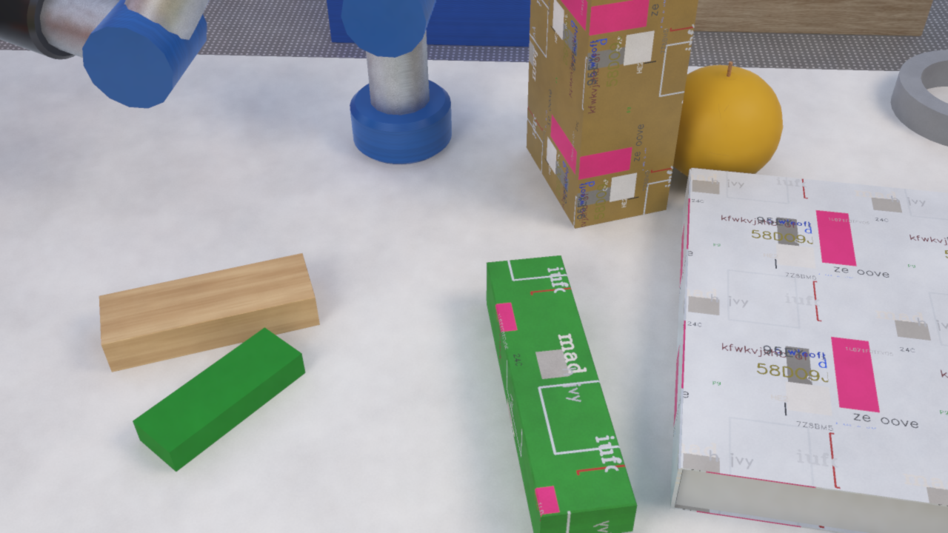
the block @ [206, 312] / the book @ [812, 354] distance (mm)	338
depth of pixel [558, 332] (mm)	528
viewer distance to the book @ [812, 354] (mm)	516
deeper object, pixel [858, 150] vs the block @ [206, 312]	pixel [858, 150]
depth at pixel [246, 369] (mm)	536
